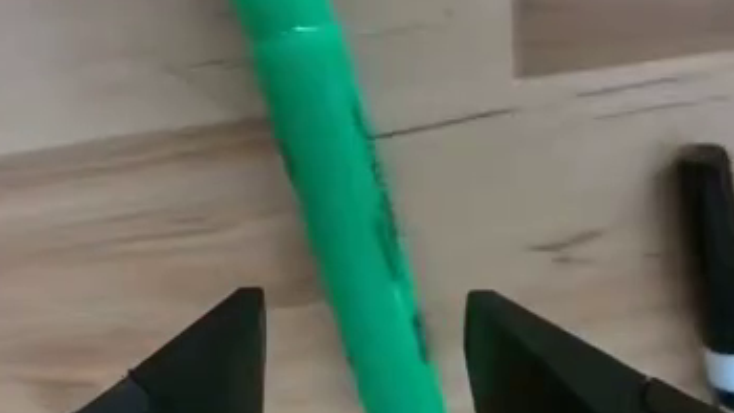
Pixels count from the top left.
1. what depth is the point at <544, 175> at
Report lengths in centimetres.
14.6
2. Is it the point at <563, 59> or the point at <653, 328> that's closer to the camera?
point at <563, 59>
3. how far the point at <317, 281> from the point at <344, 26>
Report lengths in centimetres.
5.8
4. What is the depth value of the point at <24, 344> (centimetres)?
15.6
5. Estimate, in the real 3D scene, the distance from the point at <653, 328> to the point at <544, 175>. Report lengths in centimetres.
5.1
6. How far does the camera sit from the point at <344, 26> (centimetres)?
12.8
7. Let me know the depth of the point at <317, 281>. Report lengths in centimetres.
15.4
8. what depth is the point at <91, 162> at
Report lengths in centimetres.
13.7
